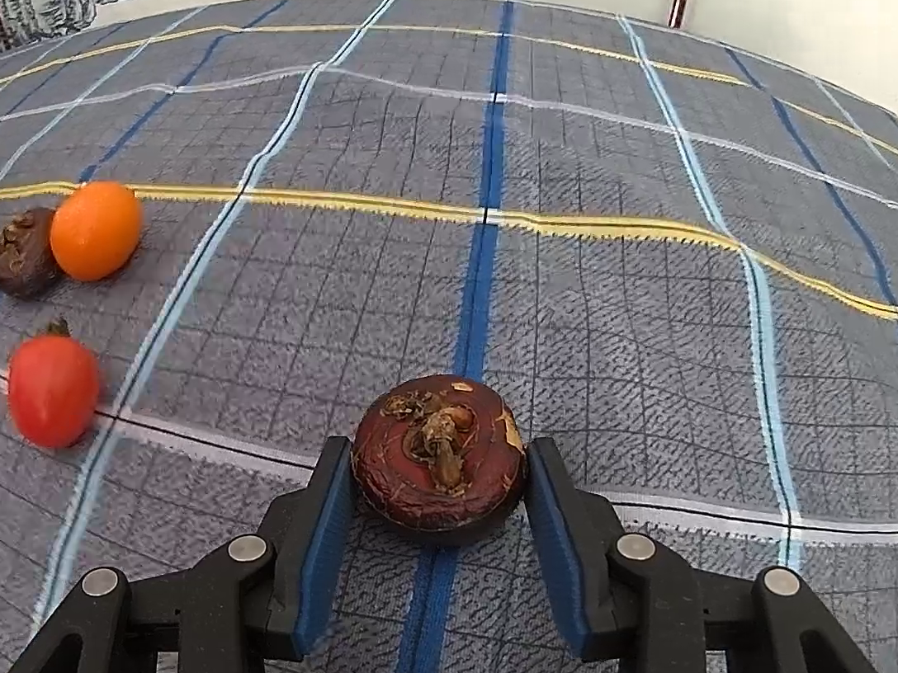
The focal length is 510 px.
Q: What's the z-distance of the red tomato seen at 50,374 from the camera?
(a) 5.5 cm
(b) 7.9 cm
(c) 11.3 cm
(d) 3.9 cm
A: (c) 11.3 cm
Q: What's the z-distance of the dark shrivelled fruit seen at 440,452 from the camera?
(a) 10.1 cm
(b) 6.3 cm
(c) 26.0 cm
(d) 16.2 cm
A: (a) 10.1 cm
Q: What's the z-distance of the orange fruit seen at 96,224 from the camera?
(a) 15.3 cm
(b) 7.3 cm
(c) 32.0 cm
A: (a) 15.3 cm
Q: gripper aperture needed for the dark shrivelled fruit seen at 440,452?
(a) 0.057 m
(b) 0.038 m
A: (b) 0.038 m
